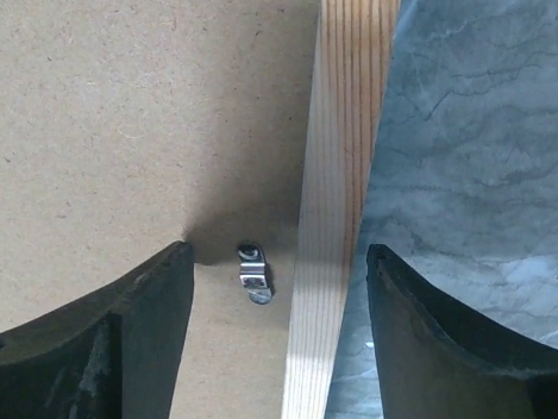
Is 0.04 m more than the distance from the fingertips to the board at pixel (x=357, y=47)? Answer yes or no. no
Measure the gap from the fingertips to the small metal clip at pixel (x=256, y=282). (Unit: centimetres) Close to 1.6 cm.
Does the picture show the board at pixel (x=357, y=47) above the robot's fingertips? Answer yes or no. Yes.
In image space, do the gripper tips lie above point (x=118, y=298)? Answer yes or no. Yes.
